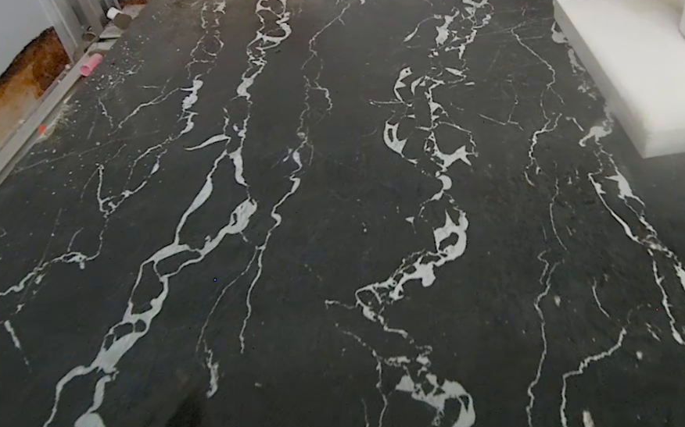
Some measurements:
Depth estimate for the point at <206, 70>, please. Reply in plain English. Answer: Depth: 0.380 m.
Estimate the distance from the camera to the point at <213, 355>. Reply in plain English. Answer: About 0.239 m from the camera.
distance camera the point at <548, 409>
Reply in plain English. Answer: 0.192 m.
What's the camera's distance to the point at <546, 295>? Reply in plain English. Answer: I'd estimate 0.218 m.
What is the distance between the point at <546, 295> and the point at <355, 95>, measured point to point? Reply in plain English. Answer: 0.174 m
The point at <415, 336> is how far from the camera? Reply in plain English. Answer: Depth: 0.222 m.
